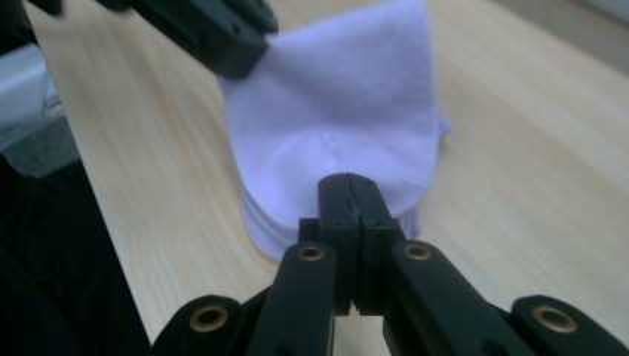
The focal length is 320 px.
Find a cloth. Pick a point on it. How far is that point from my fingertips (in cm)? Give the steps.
Where the fingertips would meet: at (339, 196), depth ~ 11.2 cm
Cloth: at (333, 111), depth ~ 10.6 cm
Ahead = object depth - fingertip depth = 10.6 - 11.2 = -0.6 cm
Right of the fingertips ~ -0.3 cm
Down from the fingertips ~ -2.8 cm
Straight-line distance = sqrt(ahead**2 + right**2 + down**2) = sqrt((-0.6)**2 + (-0.3)**2 + (-2.8)**2) = 2.9 cm
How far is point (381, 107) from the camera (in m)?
0.103
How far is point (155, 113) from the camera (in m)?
0.179
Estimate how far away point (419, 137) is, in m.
0.103
